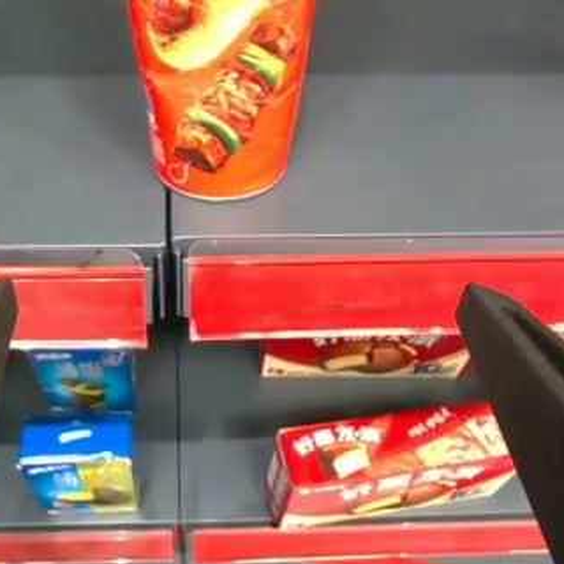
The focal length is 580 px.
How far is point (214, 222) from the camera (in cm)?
27.8
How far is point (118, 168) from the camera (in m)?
0.302
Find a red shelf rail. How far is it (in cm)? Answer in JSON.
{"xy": [397, 293], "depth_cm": 27.0}
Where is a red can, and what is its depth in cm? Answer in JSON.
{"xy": [221, 89], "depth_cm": 24.6}
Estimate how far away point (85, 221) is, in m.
0.279
